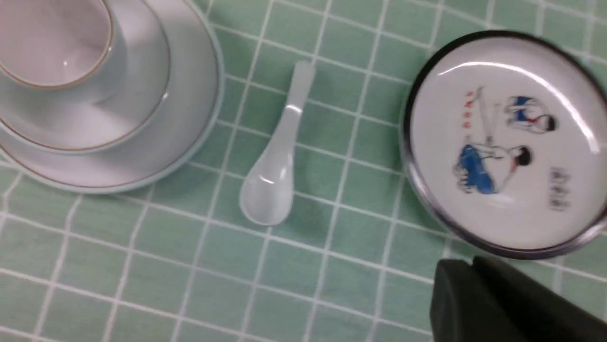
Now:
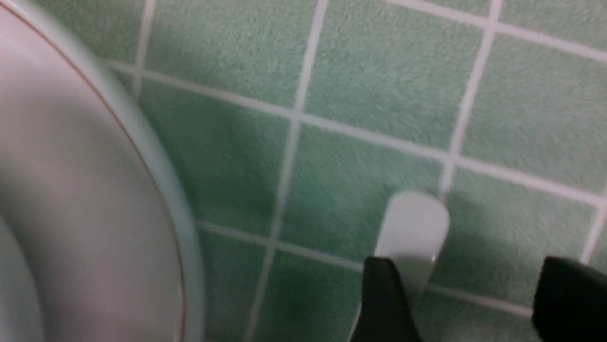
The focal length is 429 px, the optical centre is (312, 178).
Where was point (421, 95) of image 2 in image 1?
[308, 32]
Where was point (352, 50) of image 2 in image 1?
[285, 16]
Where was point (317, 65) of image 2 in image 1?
[273, 20]
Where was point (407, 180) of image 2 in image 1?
[304, 60]
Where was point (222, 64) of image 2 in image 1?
[239, 18]
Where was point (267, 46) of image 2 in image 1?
[255, 13]
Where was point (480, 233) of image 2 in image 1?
[331, 80]
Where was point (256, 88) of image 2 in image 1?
[251, 26]
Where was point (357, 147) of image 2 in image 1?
[286, 48]
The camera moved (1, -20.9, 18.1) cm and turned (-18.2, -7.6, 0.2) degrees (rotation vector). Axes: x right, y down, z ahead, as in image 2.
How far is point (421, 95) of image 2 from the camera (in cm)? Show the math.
Same point in image 1: (308, 32)
Lens distortion: small
Corrected for the turn = (308, 32) rotated by (18.2, 7.6, -0.2) degrees = (369, -148)
Disparity in y = -148 - 95 = -243 px
Pixels from centre = -148 - 178 = -326 px
Depth = (focal length * move down - pixels from centre * move ahead) / disparity = (429 * (-20.9) - (-326) * 18.1) / (-243) = (-8966.1 - (-5900.6)) / (-243) = -3065.5 / (-243) = 12.6 cm
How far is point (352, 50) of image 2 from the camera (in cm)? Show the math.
Same point in image 1: (285, 16)
Lens distortion: small
Corrected for the turn = (285, 16) rotated by (18.2, 7.6, -0.2) degrees = (342, -168)
Disparity in y = -168 - 50 = -218 px
Pixels from centre = -168 - 178 = -346 px
Depth = (focal length * move down - pixels from centre * move ahead) / disparity = (429 * (-20.9) - (-346) * 18.1) / (-218) = (-8966.1 - (-6262.6)) / (-218) = -2703.5 / (-218) = 12.4 cm
